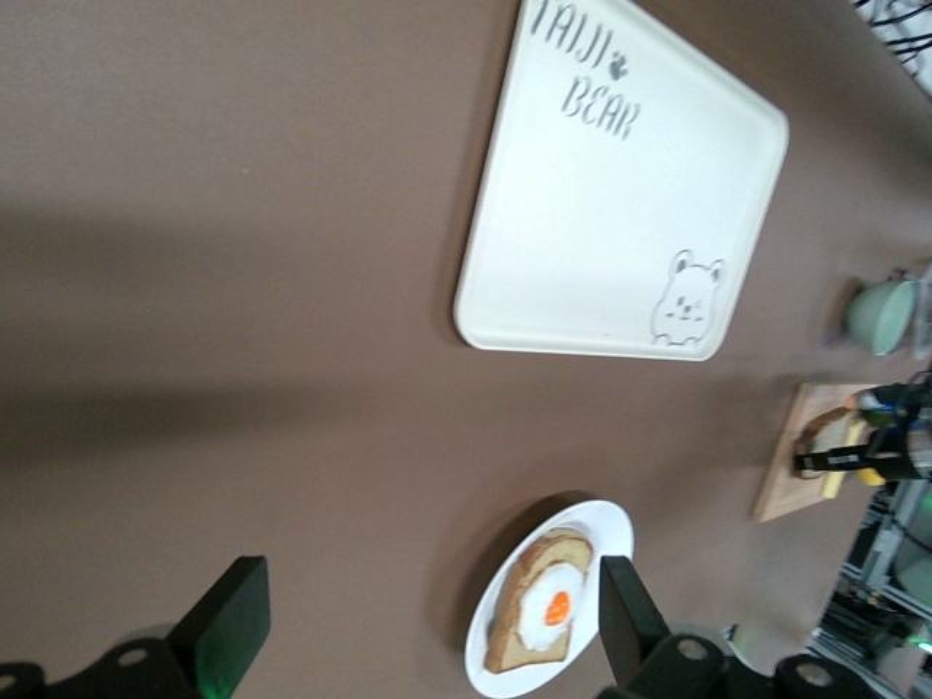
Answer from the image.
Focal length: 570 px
(1) In the camera frame (x forward, y left, z up), what are the coordinates of the egg slice if the origin is placed at the point where the gripper's fingertips meet? Use centimetres.
Solution: 39.0, -8.9, -17.6
